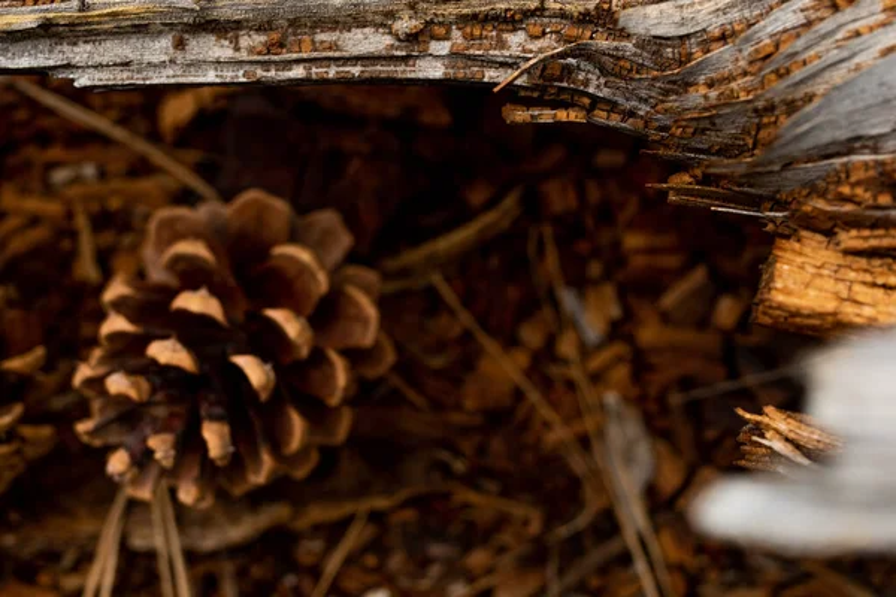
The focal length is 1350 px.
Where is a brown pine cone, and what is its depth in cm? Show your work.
Location: (232, 348)
Edges: (118, 479), (342, 223)
Apparent size = sqrt((342 - 118)^2 + (479 - 223)^2) = 340 px
True size ≈ 6.5 cm
Distance from the camera = focal length * true size / apparent size = 1350 * 6.5 / 340 = 25.8 cm
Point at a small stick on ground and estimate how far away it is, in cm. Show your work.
Location: (115, 135)
Edges: (11, 78), (220, 196)
Apparent size = sqrt((220 - 11)^2 + (196 - 78)^2) = 240 px
True size ≈ 5.2 cm
Distance from the camera = focal length * true size / apparent size = 1350 * 5.2 / 240 = 29.2 cm
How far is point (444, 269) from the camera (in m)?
0.298
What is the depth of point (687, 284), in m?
0.296
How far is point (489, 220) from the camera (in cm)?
29.2
